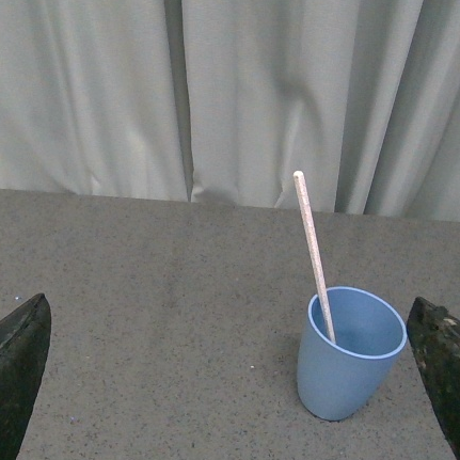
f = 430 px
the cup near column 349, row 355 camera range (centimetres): 31.4
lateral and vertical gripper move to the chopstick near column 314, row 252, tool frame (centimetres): right 9.0 and down 10.9
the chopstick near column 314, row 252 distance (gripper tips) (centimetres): 24.5
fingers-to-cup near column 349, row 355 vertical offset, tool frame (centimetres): down 16.6
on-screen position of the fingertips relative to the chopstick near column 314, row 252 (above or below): below
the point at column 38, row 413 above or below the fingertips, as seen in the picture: below
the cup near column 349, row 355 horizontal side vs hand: right
